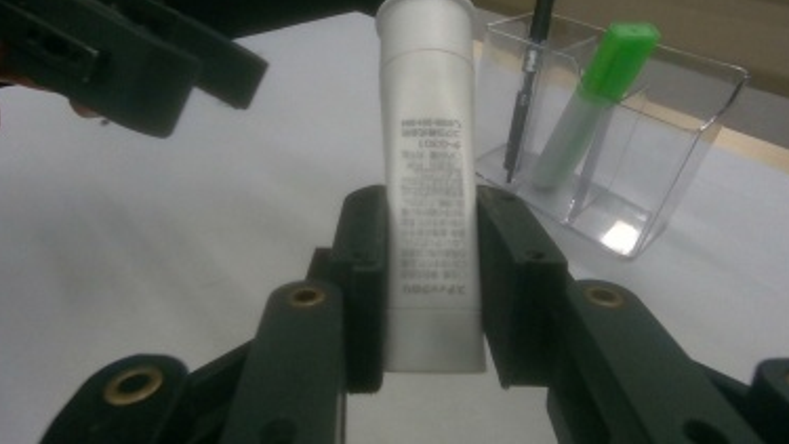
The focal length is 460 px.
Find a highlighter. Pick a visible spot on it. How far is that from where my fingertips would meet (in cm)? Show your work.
Where the fingertips would meet: at (424, 218), depth ≈ 11.2 cm
Highlighter: at (630, 41), depth ≈ 21.2 cm
Ahead = object depth − fingertip depth = 21.2 − 11.2 = 10.0 cm
Right of the fingertips ≈ 10.4 cm
Down from the fingertips ≈ -7.7 cm
Total distance = √(ahead² + right² + down²) = √(10.0² + 10.4² + (-7.7)²) = 16.4 cm
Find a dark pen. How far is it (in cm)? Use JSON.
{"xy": [539, 28], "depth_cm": 29.0}
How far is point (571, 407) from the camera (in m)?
0.07
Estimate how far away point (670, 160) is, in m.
0.22
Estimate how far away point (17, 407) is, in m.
0.18
